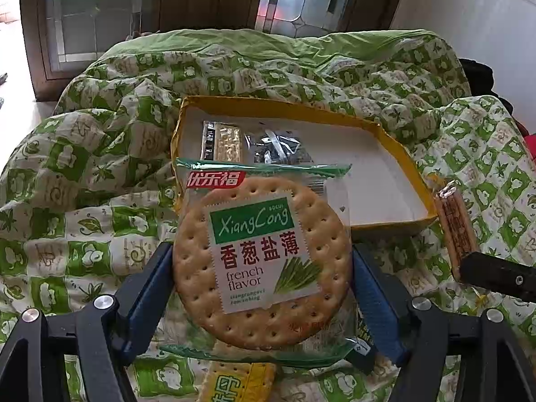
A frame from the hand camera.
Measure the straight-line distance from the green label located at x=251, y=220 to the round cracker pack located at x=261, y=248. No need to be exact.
12 mm
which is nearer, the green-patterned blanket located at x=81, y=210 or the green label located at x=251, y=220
the green label
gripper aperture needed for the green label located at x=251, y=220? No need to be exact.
13 mm
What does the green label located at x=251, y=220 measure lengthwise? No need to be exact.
32 mm
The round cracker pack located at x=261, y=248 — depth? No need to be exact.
103 mm
